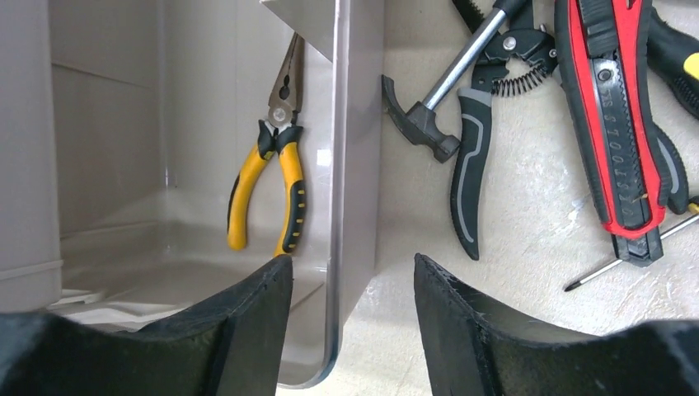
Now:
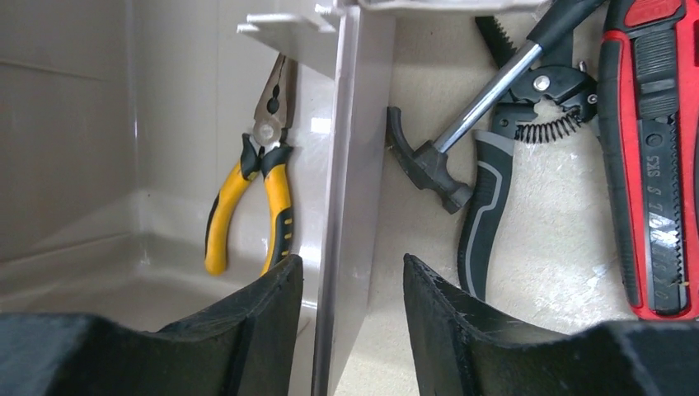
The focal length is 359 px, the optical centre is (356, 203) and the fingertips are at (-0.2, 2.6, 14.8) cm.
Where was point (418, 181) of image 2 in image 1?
[411, 136]
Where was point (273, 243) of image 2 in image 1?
[288, 213]
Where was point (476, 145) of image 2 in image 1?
[460, 101]
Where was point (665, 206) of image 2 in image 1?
[621, 131]
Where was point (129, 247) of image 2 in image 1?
[156, 235]
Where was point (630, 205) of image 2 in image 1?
[592, 132]
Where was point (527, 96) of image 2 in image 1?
[499, 56]
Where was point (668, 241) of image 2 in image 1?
[627, 162]
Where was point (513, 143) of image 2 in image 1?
[491, 96]
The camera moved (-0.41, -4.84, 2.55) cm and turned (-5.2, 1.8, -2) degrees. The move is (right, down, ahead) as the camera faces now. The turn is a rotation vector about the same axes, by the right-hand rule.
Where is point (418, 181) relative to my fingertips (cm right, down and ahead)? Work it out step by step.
Same point in image 1: (411, 136)
Lens distortion: small
With the camera's turn undone = (411, 136) rotated by (5.2, -1.8, 2) degrees = (403, 104)
Shift in y = 104 − 181 = -77 px
Pixels from centre = 104 − 203 = -99 px
Depth = (focal length × move down − pixels from centre × move ahead) ÷ shift = (359 × (-4.84) − (-99) × 2.55) ÷ (-77) = (-1737.56 − (-252.45)) ÷ (-77) = -1485.11 ÷ (-77) = 19.3 cm
Right of the camera = (x − centre x) × depth ÷ focal length = (418 − 356) × 19.3 ÷ 359 = 3.3 cm
Down from the camera = (y − centre y) × depth ÷ focal length = (181 − 203) × 19.3 ÷ 359 = -1.2 cm
From the fingertips = (right, down, depth) − fingertips = (3.3, -1.2, 19.3) − (-0.2, 2.6, 14.8) = (3.5, -3.8, 4.5) cm
If I closed now, would that point be between the fingertips? no
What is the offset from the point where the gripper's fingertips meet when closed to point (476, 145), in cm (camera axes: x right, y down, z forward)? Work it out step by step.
Same point in image 1: (460, 101)
Lens distortion: small
With the camera's turn undone = (460, 101) rotated by (5.2, -1.8, 2) degrees = (455, 69)
Shift in y = 69 − 145 = -76 px
Pixels from centre = 69 − 203 = -134 px
Depth = (focal length × move down − pixels from centre × move ahead) ÷ shift = (359 × (-4.84) − (-134) × 2.55) ÷ (-76) = (-1737.56 − (-341.7)) ÷ (-76) = -1395.86 ÷ (-76) = 18.4 cm
Right of the camera = (x − centre x) × depth ÷ focal length = (476 − 356) × 18.4 ÷ 359 = 6.2 cm
Down from the camera = (y − centre y) × depth ÷ focal length = (145 − 203) × 18.4 ÷ 359 = -3.0 cm
From the fingertips = (right, down, depth) − fingertips = (6.2, -3.0, 18.4) − (-0.2, 2.6, 14.8) = (6.4, -5.6, 3.6) cm
If I closed now, would that point be between the fingertips? no
